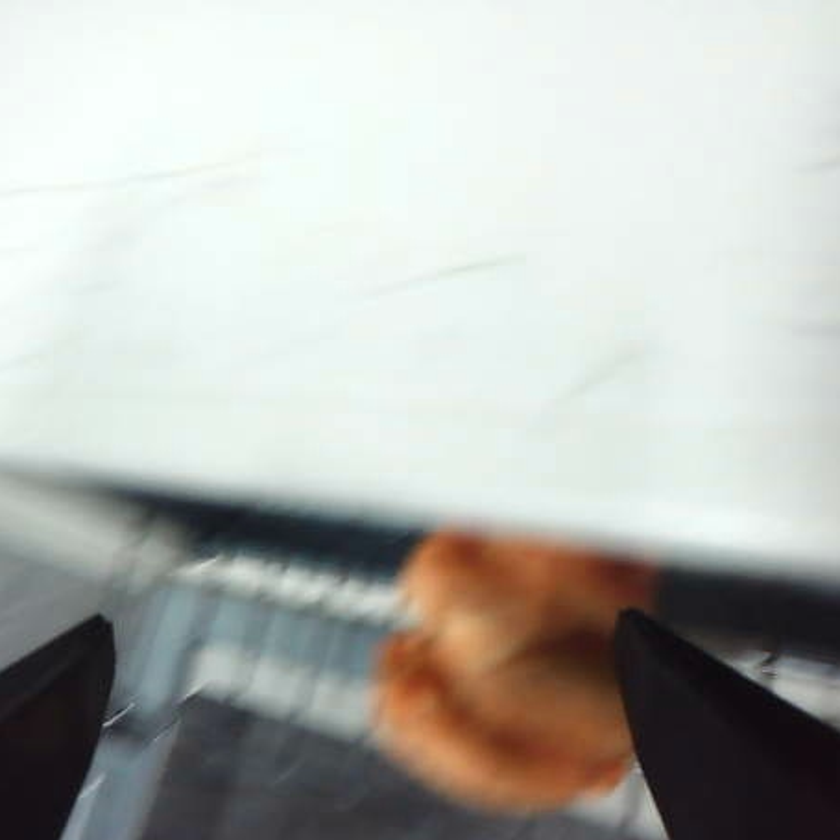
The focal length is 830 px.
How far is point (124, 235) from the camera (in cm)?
13.7
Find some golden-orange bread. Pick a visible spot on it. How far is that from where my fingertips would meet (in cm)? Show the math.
Where the fingertips would meet: pixel (370, 640), depth: about 12.3 cm
Golden-orange bread: pixel (493, 770), depth: about 15.8 cm
Ahead = object depth - fingertip depth = 15.8 - 12.3 = 3.5 cm
Right of the fingertips: about 2.4 cm
Down from the fingertips: about 3.3 cm
Straight-line distance = sqrt(ahead^2 + right^2 + down^2) = sqrt(3.5^2 + 2.4^2 + 3.3^2) = 5.4 cm
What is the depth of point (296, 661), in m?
0.33
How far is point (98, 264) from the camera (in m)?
0.14
